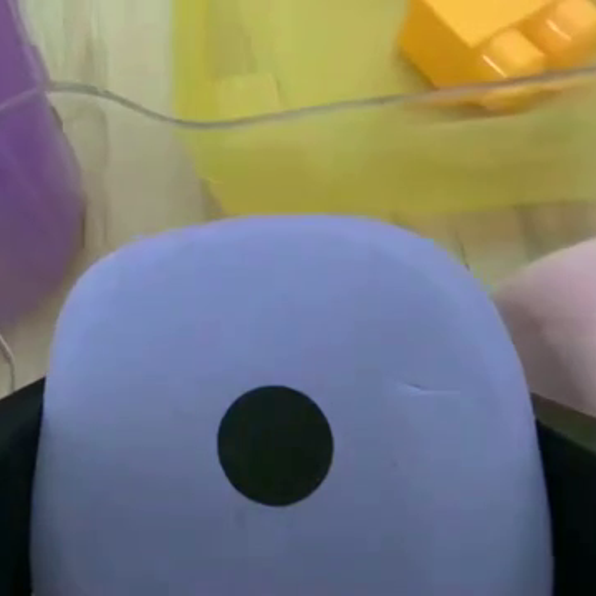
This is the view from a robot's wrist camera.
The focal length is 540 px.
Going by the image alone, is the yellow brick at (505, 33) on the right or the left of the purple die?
right
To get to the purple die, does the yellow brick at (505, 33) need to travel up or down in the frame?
down
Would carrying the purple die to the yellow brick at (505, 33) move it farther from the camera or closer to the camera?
farther
